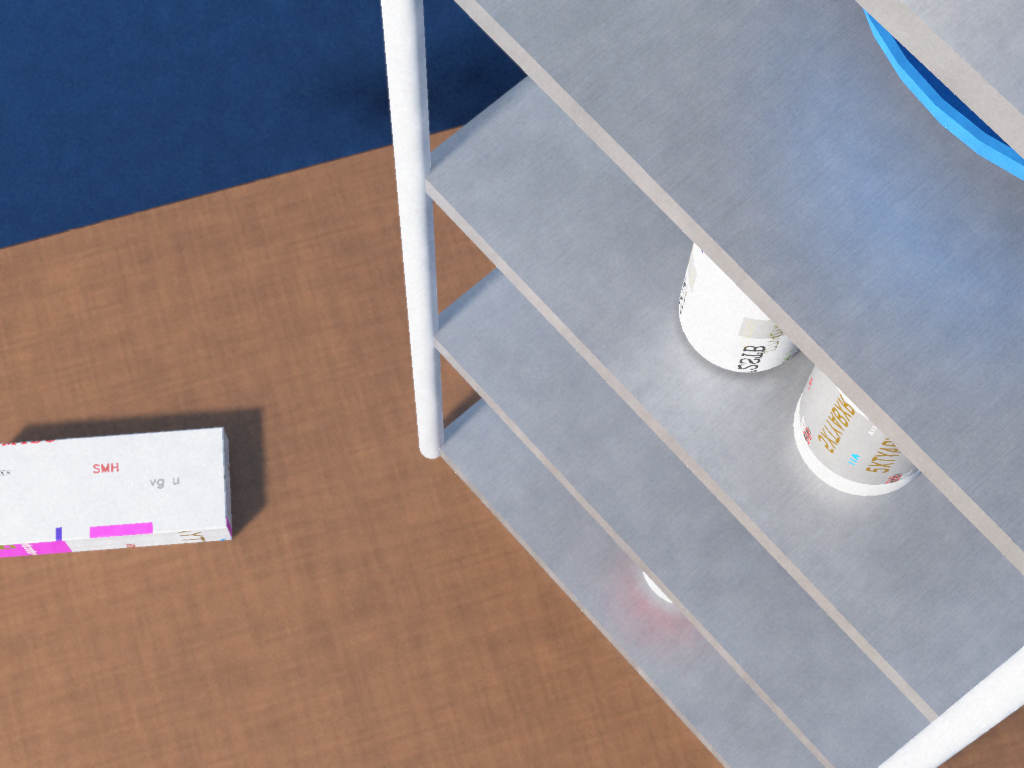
The point at (418, 284) and the point at (664, 751) differ in depth, and the closer of them is the point at (418, 284).
Measured point to point, the point at (466, 416) and the point at (694, 394) are 394 millimeters apart.
Relative to the camera, the point at (694, 394) sits at a depth of 799 millimeters.
